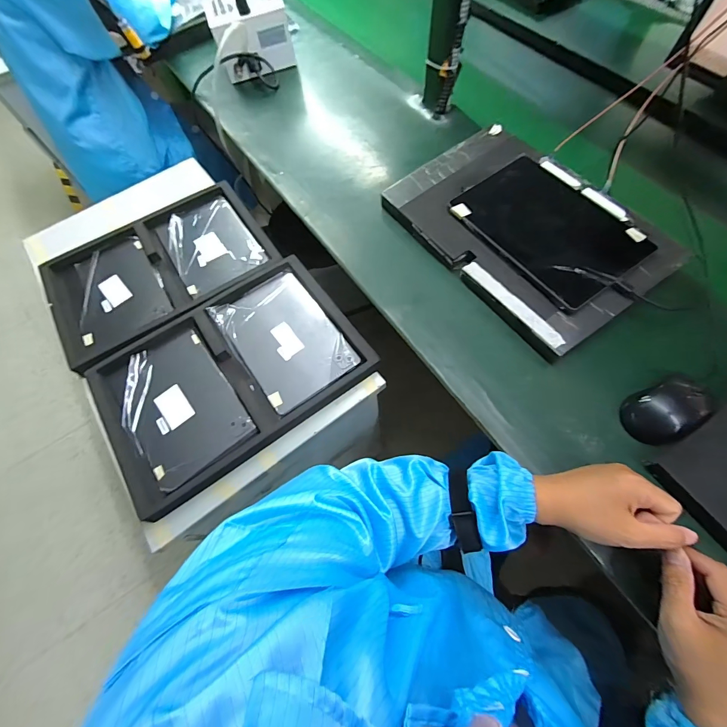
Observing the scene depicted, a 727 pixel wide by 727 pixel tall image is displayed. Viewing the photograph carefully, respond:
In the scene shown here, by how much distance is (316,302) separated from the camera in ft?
2.169

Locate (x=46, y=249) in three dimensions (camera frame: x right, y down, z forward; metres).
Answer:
(-0.668, -0.239, 0.753)

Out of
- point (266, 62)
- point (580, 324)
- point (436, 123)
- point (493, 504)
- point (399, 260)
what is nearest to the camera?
point (493, 504)

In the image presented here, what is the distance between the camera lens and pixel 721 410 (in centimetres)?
41.5

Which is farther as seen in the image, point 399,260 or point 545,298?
point 399,260

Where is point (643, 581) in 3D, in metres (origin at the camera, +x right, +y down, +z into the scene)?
(0.292, 0.228, 0.366)

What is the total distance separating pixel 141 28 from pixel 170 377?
0.777 meters

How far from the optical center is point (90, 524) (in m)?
1.081

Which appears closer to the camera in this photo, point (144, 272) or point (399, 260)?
point (399, 260)

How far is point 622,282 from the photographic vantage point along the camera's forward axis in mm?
480

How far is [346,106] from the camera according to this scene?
760 mm

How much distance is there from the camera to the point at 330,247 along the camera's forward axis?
1.971ft

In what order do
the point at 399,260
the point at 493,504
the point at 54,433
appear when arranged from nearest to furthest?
the point at 493,504
the point at 399,260
the point at 54,433

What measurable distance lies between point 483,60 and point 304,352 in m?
0.912

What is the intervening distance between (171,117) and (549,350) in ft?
3.873

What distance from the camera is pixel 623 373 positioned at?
18.12 inches

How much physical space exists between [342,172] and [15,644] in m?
1.461

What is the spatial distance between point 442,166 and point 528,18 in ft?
2.078

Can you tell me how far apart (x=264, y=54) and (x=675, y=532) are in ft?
3.431

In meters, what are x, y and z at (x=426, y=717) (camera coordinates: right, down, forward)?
(0.030, 0.171, 0.169)

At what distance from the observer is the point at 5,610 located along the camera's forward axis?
0.984m

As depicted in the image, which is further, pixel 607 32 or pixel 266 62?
pixel 607 32

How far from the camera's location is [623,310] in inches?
18.75
